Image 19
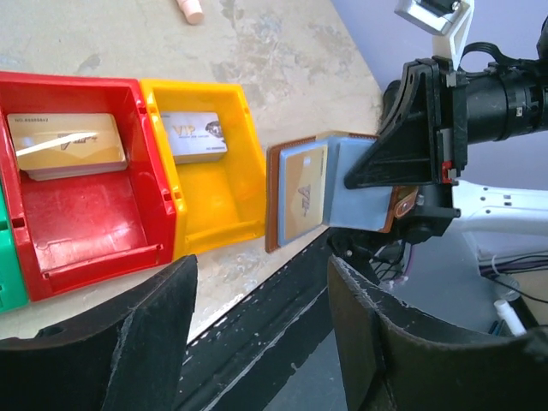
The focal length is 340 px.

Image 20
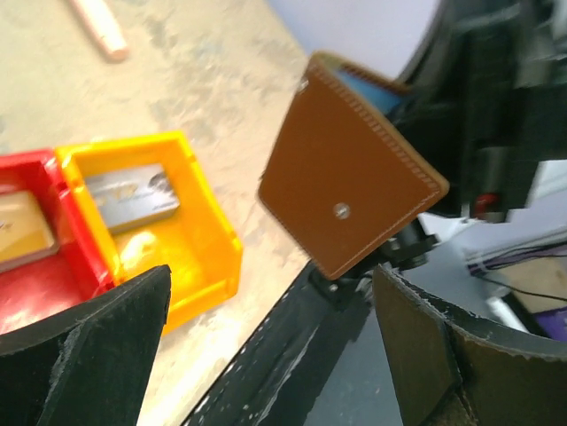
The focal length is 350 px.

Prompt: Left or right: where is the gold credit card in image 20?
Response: left

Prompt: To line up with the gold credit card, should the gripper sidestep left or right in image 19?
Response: left

